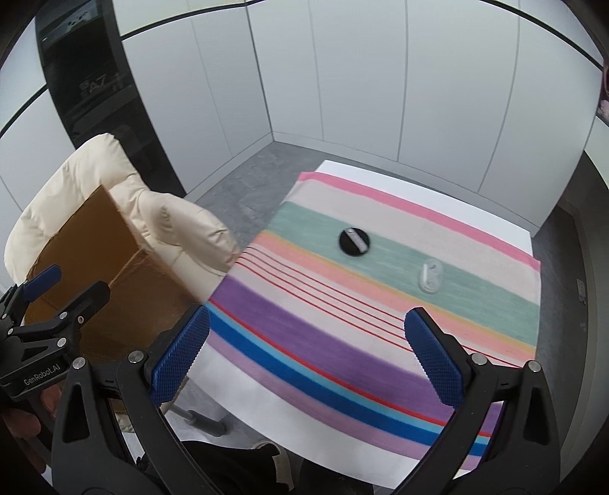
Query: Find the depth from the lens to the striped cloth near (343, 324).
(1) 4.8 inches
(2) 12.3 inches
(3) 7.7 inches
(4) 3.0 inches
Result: 2
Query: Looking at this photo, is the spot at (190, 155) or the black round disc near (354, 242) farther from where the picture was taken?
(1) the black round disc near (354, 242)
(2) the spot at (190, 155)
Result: 2
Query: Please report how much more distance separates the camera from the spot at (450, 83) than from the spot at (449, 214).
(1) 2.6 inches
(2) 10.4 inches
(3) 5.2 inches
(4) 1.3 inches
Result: 2
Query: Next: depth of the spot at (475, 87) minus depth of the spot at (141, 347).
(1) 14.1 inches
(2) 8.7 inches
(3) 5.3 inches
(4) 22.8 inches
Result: 1
